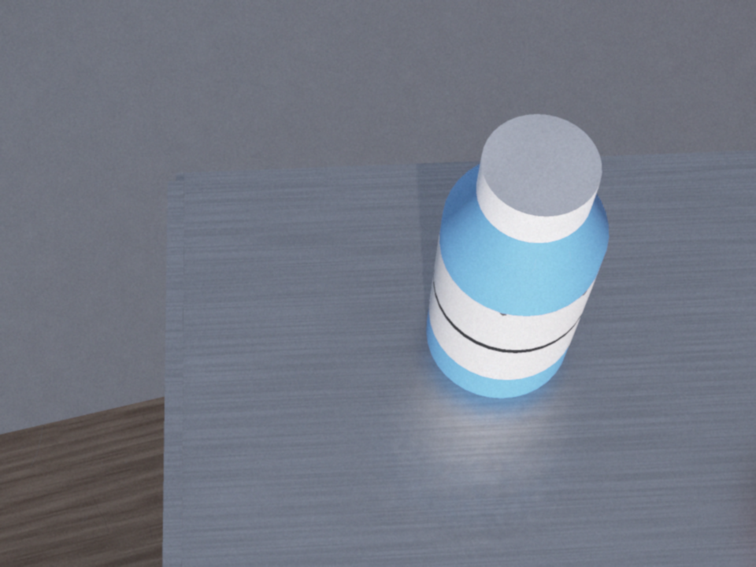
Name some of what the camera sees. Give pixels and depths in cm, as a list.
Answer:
- bottle [517,257]: 32.5 cm

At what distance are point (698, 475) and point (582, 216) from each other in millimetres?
110

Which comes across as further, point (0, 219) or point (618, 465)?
point (0, 219)

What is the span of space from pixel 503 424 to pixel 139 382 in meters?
1.232

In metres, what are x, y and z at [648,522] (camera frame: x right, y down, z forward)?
(0.080, 0.071, 0.377)

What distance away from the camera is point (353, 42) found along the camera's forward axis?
1818 mm

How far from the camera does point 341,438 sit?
15.22 inches

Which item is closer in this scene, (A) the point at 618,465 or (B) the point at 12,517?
(A) the point at 618,465

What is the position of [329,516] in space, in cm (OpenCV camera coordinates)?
(-1.4, 6.9, 37.5)

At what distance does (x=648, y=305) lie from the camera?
1.345ft

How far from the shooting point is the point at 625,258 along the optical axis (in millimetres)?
418

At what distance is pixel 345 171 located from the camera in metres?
0.430

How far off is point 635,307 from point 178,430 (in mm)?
150

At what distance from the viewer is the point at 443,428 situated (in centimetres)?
38.9

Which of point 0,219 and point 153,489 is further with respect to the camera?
point 0,219

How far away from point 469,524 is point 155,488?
1.364 ft

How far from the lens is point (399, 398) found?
15.47 inches

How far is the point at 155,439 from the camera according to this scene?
0.770 meters
